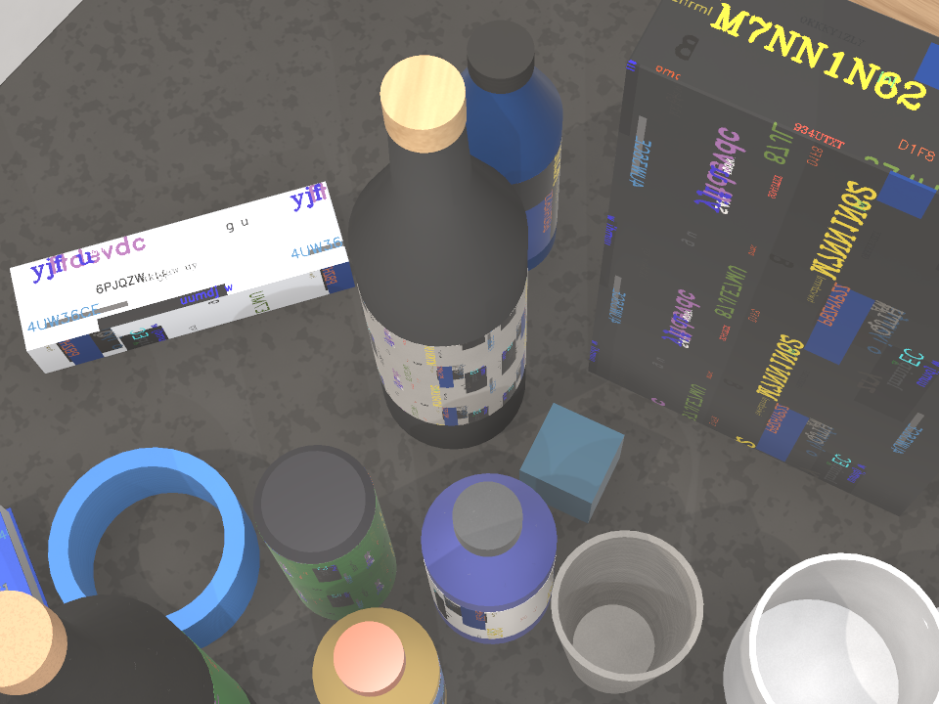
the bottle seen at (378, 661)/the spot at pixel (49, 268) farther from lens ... The spot at pixel (49, 268)
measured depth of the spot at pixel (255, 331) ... 0.842 m
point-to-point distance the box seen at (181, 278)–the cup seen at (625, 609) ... 0.286 m
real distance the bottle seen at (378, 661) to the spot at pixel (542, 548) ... 0.089 m
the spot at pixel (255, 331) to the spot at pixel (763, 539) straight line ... 0.290 m
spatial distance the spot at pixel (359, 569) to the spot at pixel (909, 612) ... 0.253 m
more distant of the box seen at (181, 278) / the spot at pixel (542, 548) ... The box seen at (181, 278)
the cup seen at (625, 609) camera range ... 0.778 m
